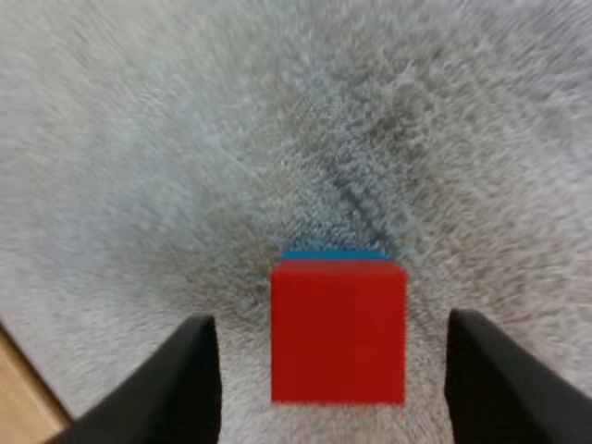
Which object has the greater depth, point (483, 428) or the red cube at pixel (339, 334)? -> red cube at pixel (339, 334)
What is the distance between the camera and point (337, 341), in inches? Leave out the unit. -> 6.4
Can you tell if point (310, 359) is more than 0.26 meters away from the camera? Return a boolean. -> False
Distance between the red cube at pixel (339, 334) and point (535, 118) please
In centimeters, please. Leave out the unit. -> 13.0
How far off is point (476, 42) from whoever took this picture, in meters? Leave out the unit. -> 0.227
